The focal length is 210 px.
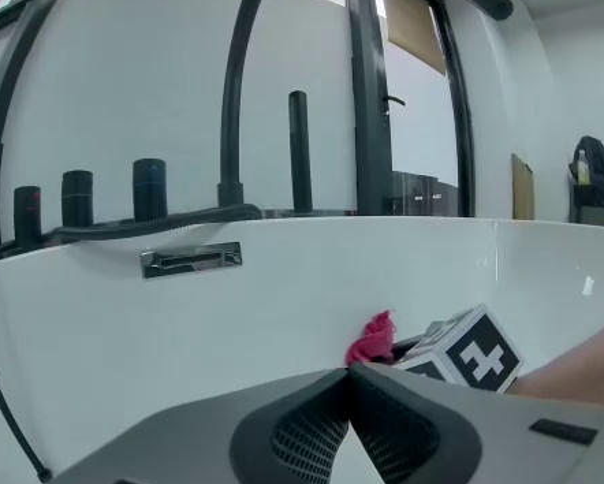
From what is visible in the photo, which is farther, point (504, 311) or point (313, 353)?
point (504, 311)

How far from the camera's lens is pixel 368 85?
801mm

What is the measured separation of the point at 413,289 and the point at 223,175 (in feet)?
1.162

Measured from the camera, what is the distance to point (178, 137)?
0.645 metres

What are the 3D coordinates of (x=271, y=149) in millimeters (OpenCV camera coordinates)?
(-119, -338, 751)

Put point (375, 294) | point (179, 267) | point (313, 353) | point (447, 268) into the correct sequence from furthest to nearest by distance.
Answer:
point (447, 268)
point (375, 294)
point (313, 353)
point (179, 267)

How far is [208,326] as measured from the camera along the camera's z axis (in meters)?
0.220

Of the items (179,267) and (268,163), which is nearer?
(179,267)

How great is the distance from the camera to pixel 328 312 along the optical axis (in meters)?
0.272

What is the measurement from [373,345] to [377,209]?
72.7 cm

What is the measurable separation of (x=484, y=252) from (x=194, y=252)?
645 millimetres

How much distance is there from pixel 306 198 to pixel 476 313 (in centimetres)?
24.9

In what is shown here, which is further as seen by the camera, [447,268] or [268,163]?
[268,163]

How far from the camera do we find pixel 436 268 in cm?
36.4

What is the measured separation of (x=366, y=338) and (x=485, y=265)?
1.519 ft

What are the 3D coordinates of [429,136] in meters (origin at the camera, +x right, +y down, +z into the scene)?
(0.695, -0.635, 0.988)

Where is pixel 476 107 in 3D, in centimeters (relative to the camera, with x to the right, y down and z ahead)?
(113.1, -99.6, 100.4)

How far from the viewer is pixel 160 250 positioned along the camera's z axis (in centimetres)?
21.2

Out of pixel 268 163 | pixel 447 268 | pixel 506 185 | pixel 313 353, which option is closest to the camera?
pixel 313 353

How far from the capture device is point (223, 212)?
234 mm

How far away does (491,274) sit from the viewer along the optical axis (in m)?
0.423

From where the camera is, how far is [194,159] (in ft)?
2.196

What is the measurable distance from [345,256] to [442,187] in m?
1.155
